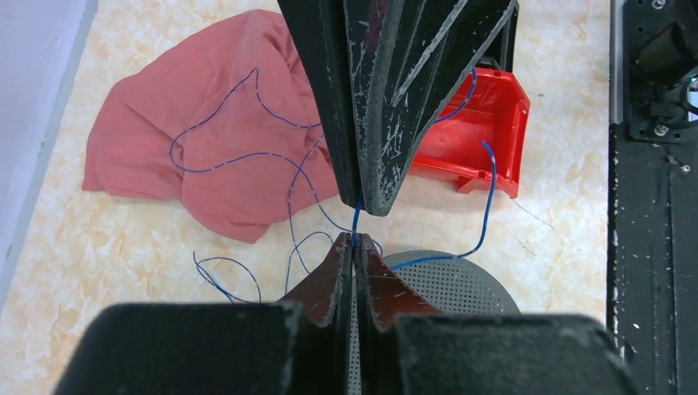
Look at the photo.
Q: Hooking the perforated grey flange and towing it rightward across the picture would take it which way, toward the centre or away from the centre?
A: Away from the centre.
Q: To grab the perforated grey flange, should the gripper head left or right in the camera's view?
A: Right.
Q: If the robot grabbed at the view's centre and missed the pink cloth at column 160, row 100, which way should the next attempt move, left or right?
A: Left.
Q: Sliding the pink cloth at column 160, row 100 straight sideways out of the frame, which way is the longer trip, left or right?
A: Right.
